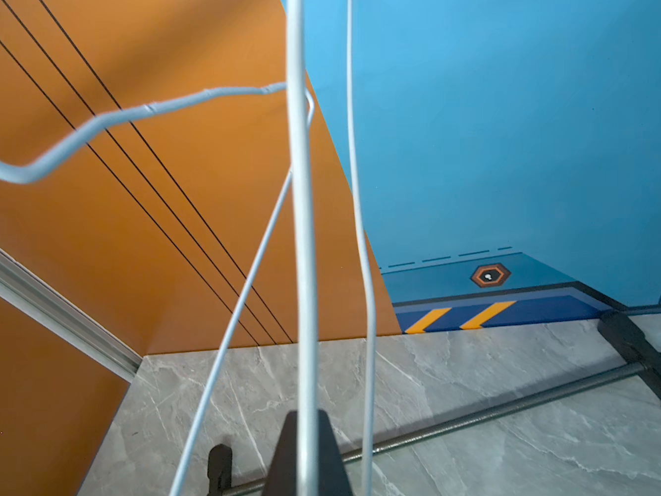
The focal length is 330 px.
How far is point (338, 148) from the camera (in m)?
0.35
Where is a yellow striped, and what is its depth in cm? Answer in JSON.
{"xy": [473, 323], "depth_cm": 50.4}
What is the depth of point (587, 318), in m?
0.46
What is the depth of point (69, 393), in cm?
64.6
